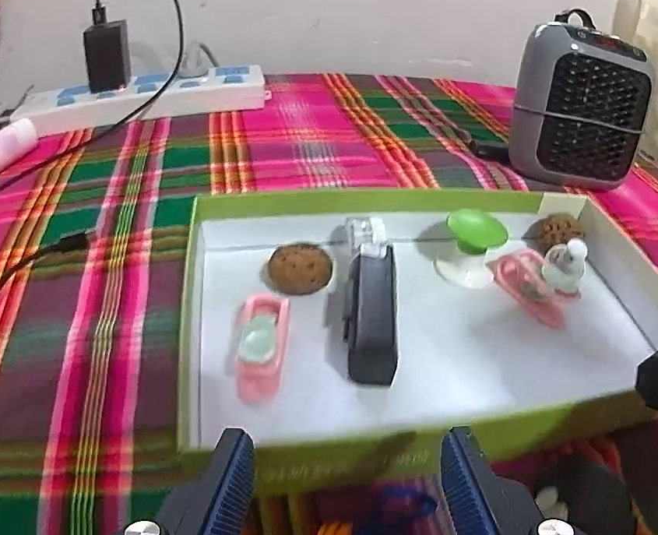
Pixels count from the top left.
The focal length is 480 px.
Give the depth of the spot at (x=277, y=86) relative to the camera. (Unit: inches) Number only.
19.5

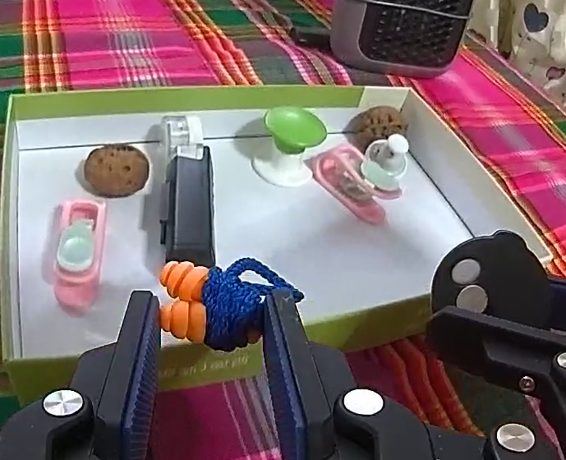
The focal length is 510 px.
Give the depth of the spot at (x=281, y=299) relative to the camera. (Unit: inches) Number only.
4.6

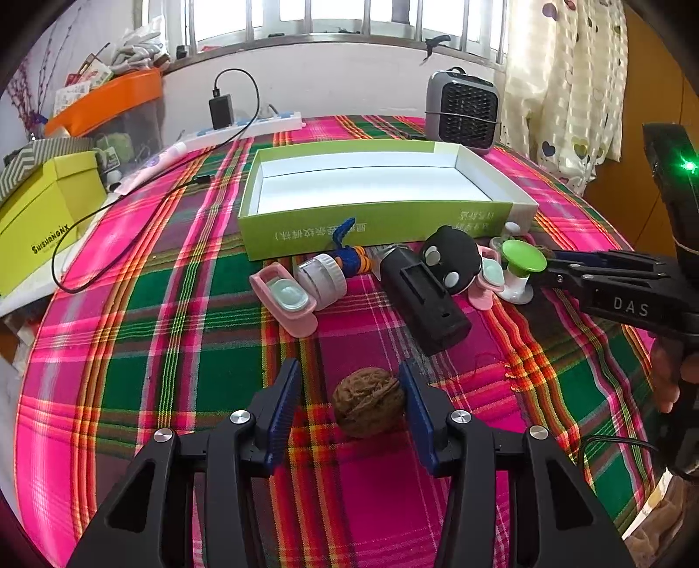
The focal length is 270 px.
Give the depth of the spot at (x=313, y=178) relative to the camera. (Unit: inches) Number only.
10.3

